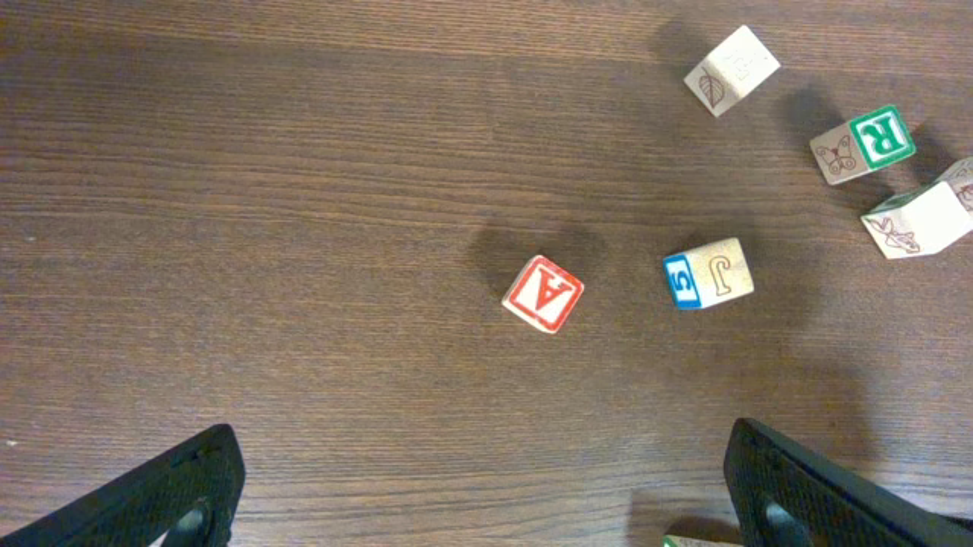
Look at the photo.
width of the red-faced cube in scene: 32 millimetres.
